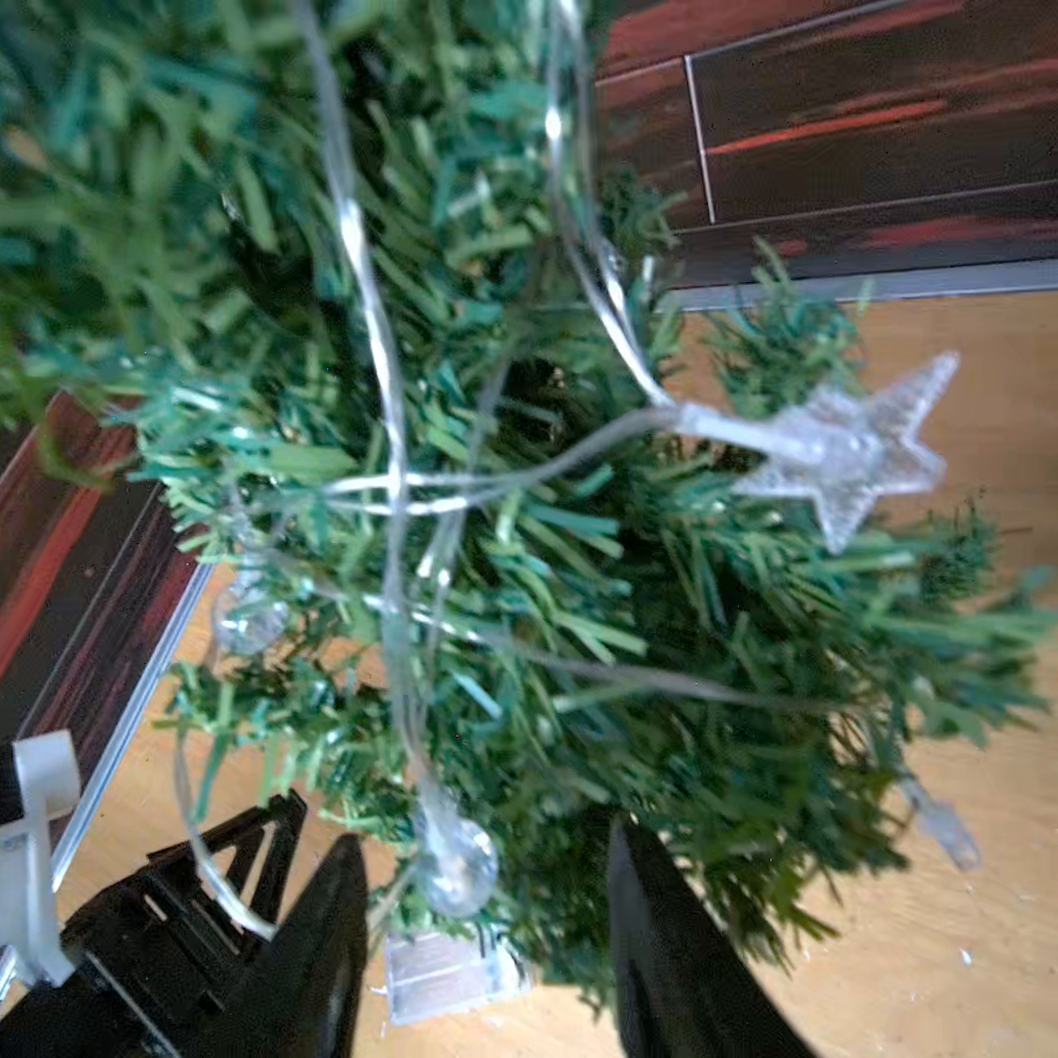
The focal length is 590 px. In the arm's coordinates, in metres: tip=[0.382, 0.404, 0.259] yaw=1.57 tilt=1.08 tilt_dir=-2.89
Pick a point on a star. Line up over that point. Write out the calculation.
Star: pixel (876, 460)
Spot straight below the gripper: (702, 906)
Error right in the image ≈ 0.069 m
Error up in the image ≈ 0.049 m
Image right, in the arm's axes = (cos(yaw), sin(yaw)) = (cos(1.57), sin(1.57)) = (0.001, 1.000)
Image up, in the arm's axes = (-sin(yaw), cos(yaw)) = (-1.000, 0.001)
Move = error right · image right + error up · image up = 0.069 · (0.001, 1.000) + 0.049 · (-1.000, 0.001) = (-0.049, 0.069) m
Target = tip + move = (0.382, 0.404) + (-0.049, 0.069) = (0.333, 0.473) m
Distance to move = √((-0.049)² + 0.069²) = 0.085 m
Already lined up (within 0.02 m)? 0.085 ≥ 0.02, so no
